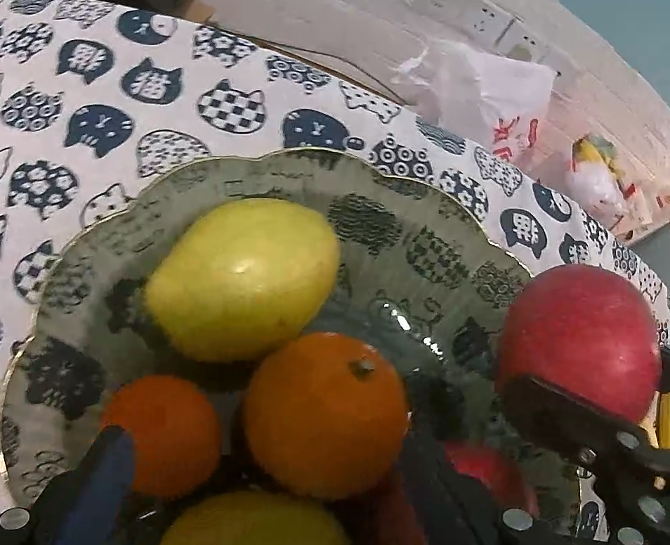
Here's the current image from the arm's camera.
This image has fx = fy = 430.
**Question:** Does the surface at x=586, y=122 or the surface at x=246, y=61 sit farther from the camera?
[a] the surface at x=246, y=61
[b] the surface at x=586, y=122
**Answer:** [b] the surface at x=586, y=122

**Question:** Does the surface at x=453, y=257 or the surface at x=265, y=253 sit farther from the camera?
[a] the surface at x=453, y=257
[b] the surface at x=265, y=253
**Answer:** [a] the surface at x=453, y=257

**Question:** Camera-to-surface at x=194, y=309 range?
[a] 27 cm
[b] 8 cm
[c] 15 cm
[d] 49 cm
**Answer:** [c] 15 cm

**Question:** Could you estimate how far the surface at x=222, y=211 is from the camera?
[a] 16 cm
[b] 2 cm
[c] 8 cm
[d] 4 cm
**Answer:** [a] 16 cm

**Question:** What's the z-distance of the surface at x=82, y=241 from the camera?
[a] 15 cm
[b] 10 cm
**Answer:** [a] 15 cm

